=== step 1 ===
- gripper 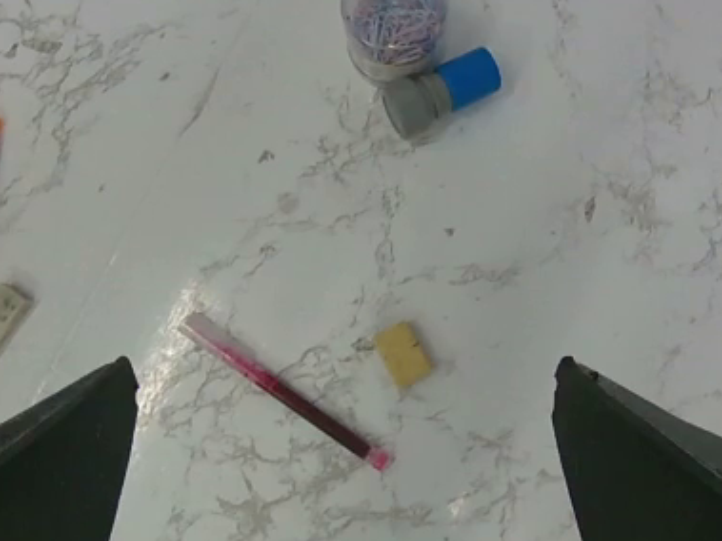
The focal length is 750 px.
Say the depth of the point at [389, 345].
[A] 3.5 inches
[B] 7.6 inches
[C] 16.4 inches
[C] 16.4 inches
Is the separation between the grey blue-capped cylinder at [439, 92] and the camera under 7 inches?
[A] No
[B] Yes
[A] No
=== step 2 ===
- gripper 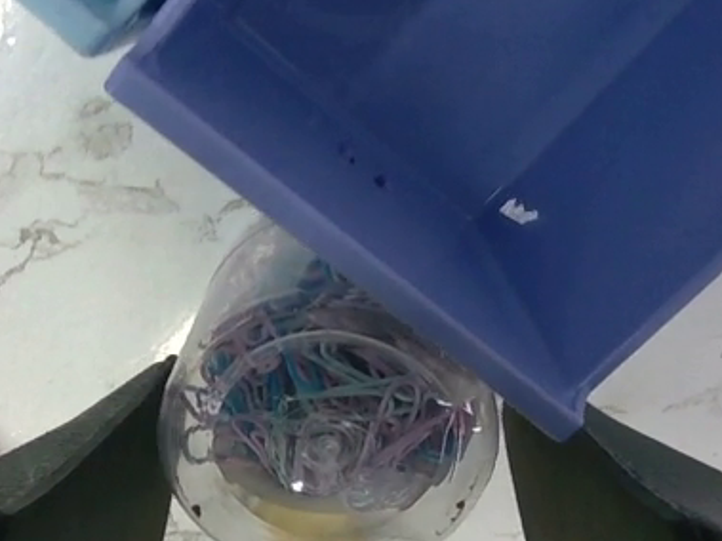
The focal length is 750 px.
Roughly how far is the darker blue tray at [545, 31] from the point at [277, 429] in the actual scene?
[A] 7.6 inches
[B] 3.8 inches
[B] 3.8 inches
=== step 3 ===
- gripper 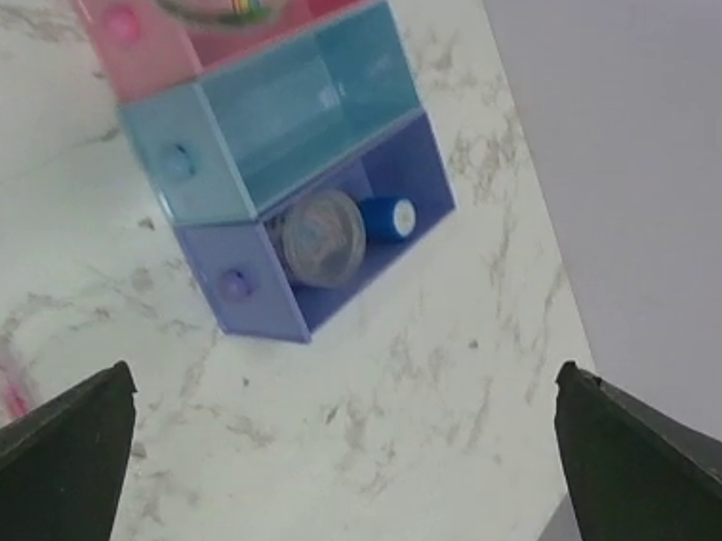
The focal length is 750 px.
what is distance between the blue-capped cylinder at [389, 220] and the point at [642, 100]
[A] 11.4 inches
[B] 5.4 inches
[A] 11.4 inches
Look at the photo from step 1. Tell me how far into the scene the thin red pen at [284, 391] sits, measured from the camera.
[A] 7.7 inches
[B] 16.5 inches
[B] 16.5 inches
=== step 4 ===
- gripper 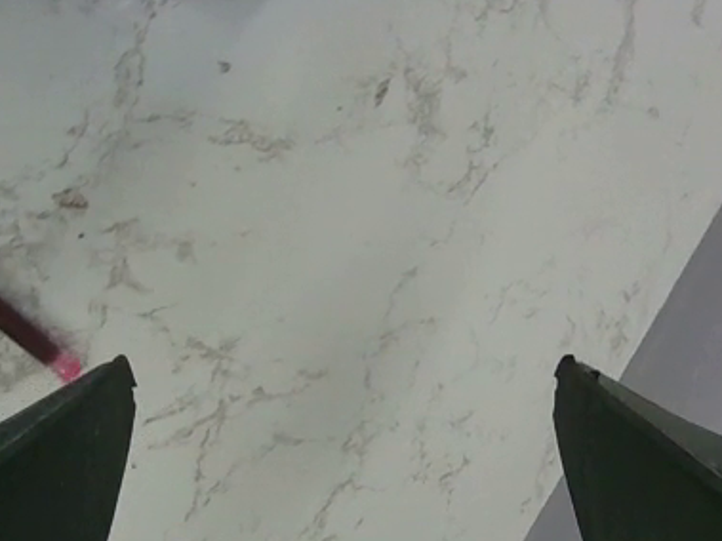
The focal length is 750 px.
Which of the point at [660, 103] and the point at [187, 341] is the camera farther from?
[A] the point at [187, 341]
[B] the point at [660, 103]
[B] the point at [660, 103]
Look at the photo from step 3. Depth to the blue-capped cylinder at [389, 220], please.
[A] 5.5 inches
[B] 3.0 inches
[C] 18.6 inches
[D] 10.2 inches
[C] 18.6 inches
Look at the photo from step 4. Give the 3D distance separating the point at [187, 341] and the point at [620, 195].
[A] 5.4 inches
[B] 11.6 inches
[B] 11.6 inches
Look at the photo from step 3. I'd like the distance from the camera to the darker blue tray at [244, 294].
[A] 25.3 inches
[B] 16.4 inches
[B] 16.4 inches
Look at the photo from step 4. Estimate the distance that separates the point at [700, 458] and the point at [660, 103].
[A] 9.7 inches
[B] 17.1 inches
[B] 17.1 inches
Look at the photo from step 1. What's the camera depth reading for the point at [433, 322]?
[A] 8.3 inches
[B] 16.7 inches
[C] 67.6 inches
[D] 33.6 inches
[B] 16.7 inches
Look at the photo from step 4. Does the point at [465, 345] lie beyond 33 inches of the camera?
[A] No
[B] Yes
[A] No
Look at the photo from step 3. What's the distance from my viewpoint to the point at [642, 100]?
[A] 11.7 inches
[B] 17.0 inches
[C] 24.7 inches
[C] 24.7 inches
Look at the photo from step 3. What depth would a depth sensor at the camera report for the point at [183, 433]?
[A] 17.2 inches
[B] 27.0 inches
[A] 17.2 inches
